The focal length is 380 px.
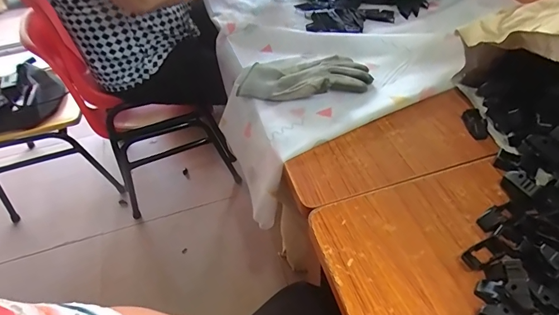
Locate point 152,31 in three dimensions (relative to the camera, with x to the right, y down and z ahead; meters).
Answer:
(-0.298, -0.294, 0.899)

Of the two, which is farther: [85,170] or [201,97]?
[85,170]

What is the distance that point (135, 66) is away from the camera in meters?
0.90

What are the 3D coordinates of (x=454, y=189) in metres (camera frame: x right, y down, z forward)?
(0.226, 0.041, 0.498)

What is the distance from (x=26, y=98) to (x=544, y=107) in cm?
124.8

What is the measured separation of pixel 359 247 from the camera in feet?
1.49

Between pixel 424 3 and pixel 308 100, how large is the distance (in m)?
0.40

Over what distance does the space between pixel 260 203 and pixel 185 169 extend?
76.9cm

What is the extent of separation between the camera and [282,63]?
698 mm

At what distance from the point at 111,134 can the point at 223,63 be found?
0.42 m

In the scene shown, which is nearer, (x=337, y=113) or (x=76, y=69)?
(x=337, y=113)

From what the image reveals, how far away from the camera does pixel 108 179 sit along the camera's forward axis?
1.24m

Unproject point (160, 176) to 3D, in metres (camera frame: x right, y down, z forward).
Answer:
(-0.400, 0.063, 1.296)

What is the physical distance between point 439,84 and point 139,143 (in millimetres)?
777

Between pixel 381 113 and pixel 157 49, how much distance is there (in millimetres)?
581

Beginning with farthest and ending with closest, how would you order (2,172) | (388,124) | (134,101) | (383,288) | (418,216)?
(2,172) > (134,101) > (388,124) > (418,216) > (383,288)

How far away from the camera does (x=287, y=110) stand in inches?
24.48

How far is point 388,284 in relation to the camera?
421mm

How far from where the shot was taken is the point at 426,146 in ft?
1.81

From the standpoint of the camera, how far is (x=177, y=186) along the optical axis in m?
1.31

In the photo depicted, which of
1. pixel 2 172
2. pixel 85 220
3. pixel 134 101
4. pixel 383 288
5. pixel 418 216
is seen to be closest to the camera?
pixel 383 288

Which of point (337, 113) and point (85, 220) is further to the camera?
point (85, 220)

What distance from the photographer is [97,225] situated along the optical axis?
1.32 meters
